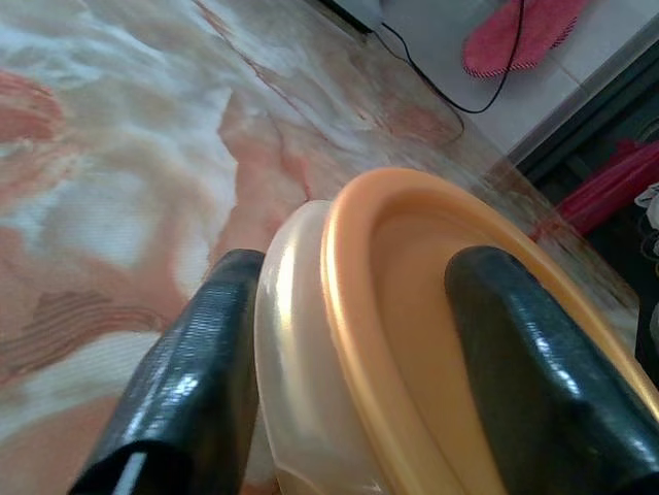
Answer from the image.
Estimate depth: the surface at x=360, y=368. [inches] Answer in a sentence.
From the lens, the surface at x=360, y=368 is about 2.4 inches away.

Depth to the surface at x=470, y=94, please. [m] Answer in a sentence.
The range from the camera to the surface at x=470, y=94 is 0.829 metres.

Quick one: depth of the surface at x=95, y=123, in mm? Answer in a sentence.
Relative to the camera, the surface at x=95, y=123 sits at a depth of 158 millimetres.

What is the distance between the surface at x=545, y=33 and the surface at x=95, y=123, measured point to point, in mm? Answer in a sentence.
Measured point to point, the surface at x=545, y=33 and the surface at x=95, y=123 are 793 millimetres apart.

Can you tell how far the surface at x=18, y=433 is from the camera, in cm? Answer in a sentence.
From where the picture was taken, the surface at x=18, y=433 is about 8.3 centimetres away.

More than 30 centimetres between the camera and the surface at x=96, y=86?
No

